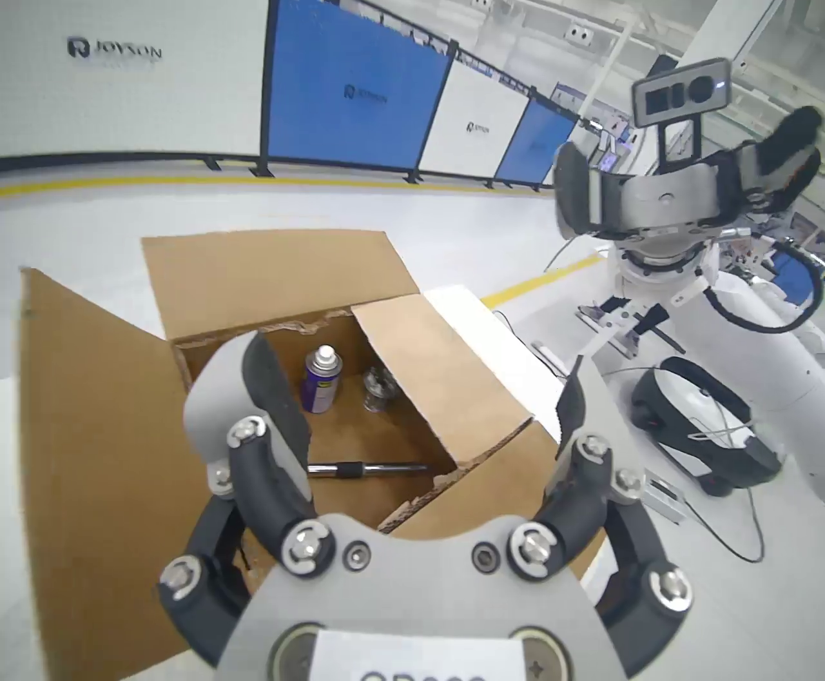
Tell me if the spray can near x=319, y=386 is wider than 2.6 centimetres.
yep
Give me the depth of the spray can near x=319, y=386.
Around 38.7 centimetres.
